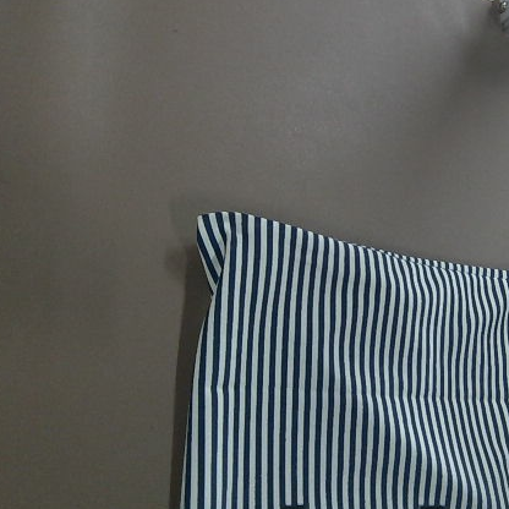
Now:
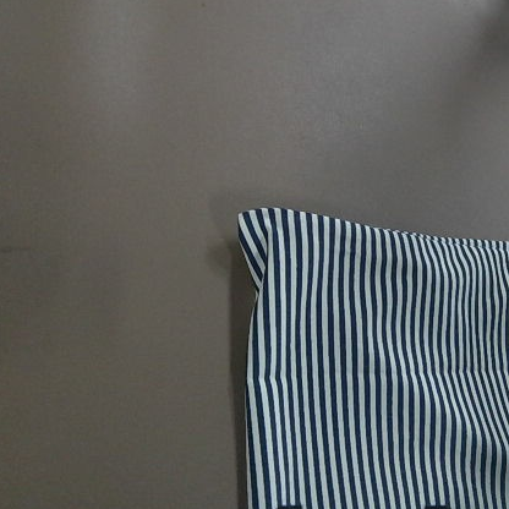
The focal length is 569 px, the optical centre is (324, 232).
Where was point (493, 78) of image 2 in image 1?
[474, 101]
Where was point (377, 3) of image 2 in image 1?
[355, 26]
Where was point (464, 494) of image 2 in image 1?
out of view
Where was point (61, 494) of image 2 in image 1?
out of view
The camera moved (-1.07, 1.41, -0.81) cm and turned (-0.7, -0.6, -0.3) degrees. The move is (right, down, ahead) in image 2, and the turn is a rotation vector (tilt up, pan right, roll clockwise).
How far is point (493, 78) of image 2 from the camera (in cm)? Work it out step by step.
Same point in image 1: (474, 101)
Lens distortion: small
With the camera's turn undone = (474, 101) rotated by (0.7, 0.6, 0.3) degrees = (482, 94)
Disparity in y = 94 − 78 = 16 px
Pixels from centre = 94 − 232 = -138 px
Depth = (focal length × move down − pixels from centre × move ahead) ÷ disparity = (569 × 1.41 − (-138) × (-0.81)) ÷ 16 = (802.29 − 111.78) ÷ 16 = 690.51 ÷ 16 = 43.2 cm
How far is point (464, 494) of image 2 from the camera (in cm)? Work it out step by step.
Same point in image 1: out of view, so can't triangulate
Estimated depth ≈ 31.3 cm
